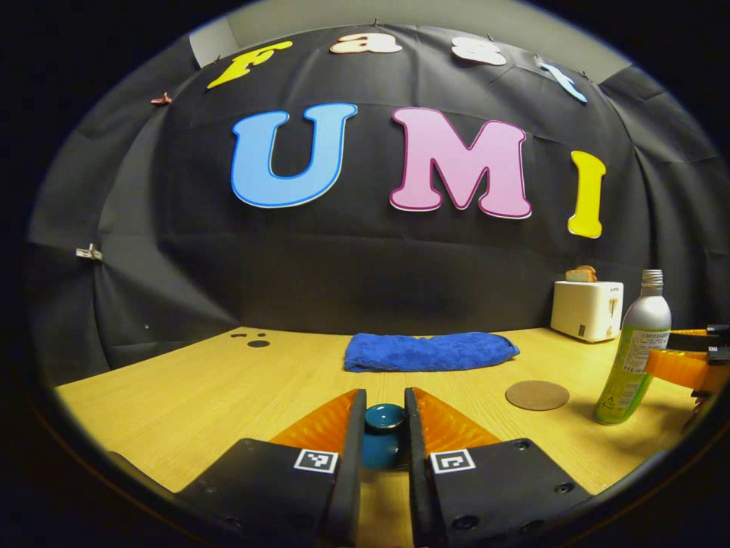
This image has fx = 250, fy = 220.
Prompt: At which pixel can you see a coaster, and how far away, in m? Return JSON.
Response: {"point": [537, 395], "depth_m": 0.232}

